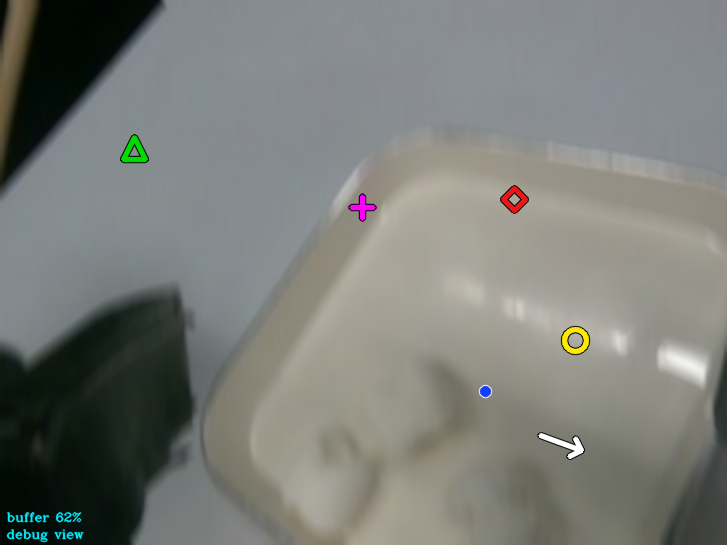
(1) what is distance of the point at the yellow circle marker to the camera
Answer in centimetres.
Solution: 17.6 centimetres.
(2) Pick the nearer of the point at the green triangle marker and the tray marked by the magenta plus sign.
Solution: The tray marked by the magenta plus sign.
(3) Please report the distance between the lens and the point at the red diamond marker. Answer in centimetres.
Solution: 21.4 centimetres.
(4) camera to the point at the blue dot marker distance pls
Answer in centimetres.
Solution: 18.2 centimetres.
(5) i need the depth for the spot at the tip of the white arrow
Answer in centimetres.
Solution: 15.9 centimetres.
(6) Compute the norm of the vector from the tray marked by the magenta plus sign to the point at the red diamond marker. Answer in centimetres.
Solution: 6.1 centimetres.
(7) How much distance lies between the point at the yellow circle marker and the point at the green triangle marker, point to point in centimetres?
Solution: 30.8 centimetres.
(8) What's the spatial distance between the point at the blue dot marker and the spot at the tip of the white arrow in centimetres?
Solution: 3.4 centimetres.
